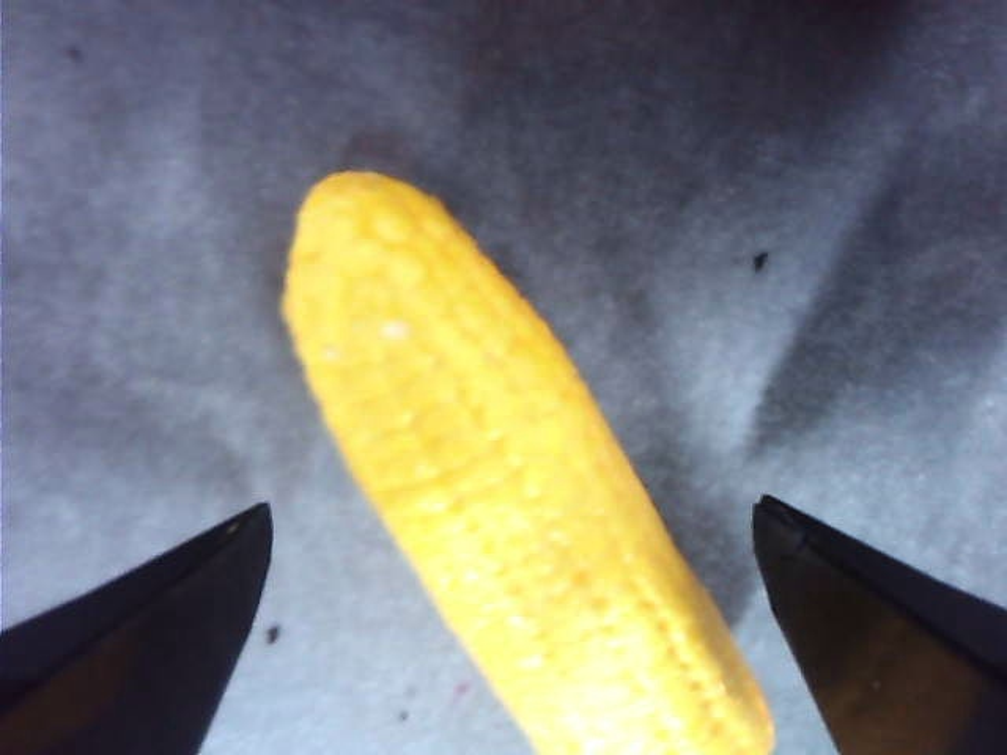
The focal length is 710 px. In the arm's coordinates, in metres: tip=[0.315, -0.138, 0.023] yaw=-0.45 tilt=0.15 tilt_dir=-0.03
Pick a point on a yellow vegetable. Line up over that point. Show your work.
Yellow vegetable: pixel (477, 441)
Going straight down, the gripper lands at: (515, 522)
Gap right in the picture ≈ -0.009 m
Gap up in the picture ≈ 0.026 m
Picture right, in the arm's axes = (cos(yaw), sin(yaw)) = (cos(-0.45), sin(-0.45)) = (0.900, -0.435)
Picture up, in the arm's axes = (-sin(yaw), cos(yaw)) = (0.435, 0.900)
Move = gap right * picture right + gap up * picture up = -0.009 * (0.900, -0.435) + 0.026 * (0.435, 0.900) = (0.003, 0.027) m
Goal = tip + move = (0.315, -0.138) + (0.003, 0.027) = (0.318, -0.111) m
Length of the move = sqrt(0.003^2 + 0.027^2) = 0.027 m
Lined up to begin with (within 0.02 m)? 0.027 >= 0.02, so no
